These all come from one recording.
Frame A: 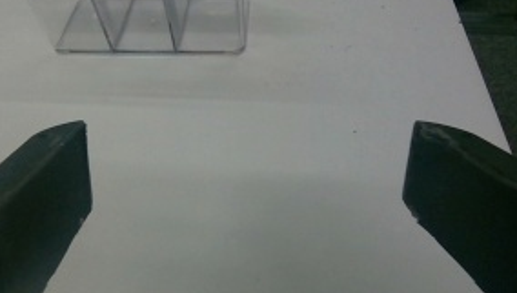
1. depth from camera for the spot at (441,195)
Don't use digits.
Nine centimetres
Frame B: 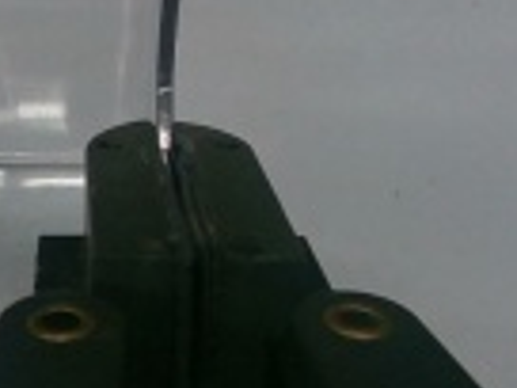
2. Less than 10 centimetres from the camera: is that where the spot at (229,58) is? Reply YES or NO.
NO
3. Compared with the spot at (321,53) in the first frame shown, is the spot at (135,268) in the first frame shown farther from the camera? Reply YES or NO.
NO
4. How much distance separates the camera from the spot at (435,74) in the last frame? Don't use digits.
Twenty-one centimetres
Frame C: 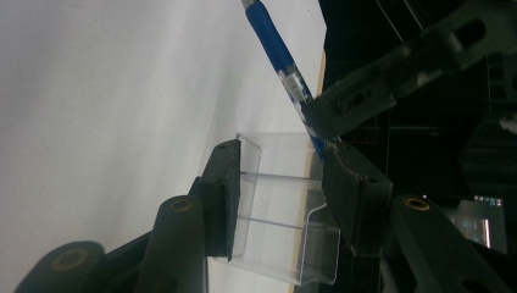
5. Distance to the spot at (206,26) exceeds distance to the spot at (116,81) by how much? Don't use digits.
Seven centimetres
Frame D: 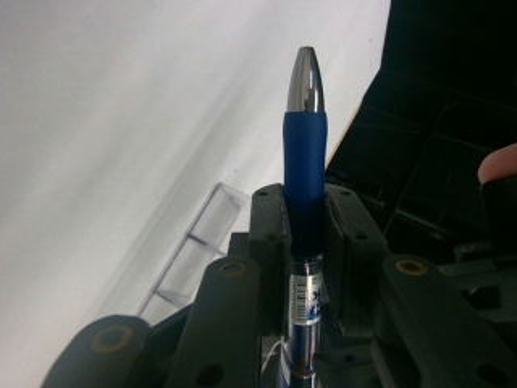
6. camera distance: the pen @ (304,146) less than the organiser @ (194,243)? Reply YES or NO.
YES
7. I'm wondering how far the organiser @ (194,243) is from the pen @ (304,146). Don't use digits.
Seventeen centimetres
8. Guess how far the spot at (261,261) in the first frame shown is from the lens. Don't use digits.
Seventeen centimetres
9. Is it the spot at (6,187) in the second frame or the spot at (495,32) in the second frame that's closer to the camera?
The spot at (6,187) in the second frame
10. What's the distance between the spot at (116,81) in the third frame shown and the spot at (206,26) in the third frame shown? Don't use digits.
Ten centimetres
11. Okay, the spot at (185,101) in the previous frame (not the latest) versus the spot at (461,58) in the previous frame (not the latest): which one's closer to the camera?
The spot at (461,58) in the previous frame (not the latest)
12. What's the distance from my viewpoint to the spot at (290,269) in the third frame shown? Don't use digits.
Twenty-one centimetres
